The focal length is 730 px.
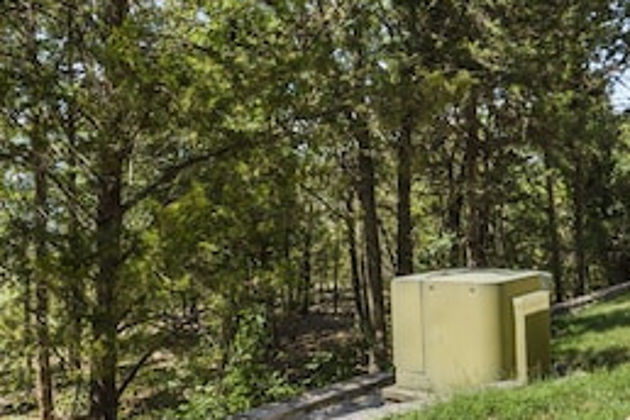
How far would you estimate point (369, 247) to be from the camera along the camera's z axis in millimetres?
14298

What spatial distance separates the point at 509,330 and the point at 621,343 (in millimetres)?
2235

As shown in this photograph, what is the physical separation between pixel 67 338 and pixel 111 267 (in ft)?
2.41

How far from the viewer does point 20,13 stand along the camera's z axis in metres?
7.81

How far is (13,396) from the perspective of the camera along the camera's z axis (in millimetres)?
20483

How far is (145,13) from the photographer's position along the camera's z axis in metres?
8.87

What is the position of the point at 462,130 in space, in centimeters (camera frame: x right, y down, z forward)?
(300, -161, 1445)

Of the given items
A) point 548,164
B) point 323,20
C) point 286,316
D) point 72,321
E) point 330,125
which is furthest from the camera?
point 286,316

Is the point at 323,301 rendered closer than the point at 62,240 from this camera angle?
No

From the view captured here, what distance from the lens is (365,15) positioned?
1188cm

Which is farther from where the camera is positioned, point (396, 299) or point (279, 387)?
point (279, 387)

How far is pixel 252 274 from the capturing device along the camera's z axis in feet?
26.4

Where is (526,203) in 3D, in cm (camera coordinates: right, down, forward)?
(747, -23, 2512)

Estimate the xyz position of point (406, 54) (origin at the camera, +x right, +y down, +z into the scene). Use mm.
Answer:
(1519, -2530, 11736)

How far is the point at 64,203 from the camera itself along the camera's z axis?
27.9 ft

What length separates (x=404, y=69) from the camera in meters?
11.0

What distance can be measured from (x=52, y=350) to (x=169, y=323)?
92.7 inches

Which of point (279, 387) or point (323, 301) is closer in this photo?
point (279, 387)

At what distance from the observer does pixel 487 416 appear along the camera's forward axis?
538cm

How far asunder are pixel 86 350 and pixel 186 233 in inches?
54.6

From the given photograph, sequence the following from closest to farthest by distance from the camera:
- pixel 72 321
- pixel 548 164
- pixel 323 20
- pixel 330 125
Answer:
pixel 72 321, pixel 330 125, pixel 323 20, pixel 548 164

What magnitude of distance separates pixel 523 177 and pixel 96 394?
15.9 metres

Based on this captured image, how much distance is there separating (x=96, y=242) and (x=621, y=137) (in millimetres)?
14613
